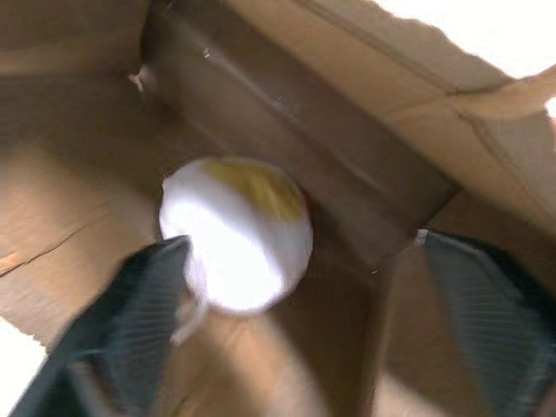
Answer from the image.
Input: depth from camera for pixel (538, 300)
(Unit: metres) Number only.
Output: 0.064
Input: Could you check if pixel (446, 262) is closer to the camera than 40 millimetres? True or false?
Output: False.
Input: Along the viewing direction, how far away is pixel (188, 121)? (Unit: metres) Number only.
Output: 0.220
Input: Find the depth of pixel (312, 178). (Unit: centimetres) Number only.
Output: 21.7
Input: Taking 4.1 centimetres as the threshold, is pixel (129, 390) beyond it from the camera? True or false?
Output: True.
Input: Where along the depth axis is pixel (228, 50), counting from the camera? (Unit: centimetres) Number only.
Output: 20.2
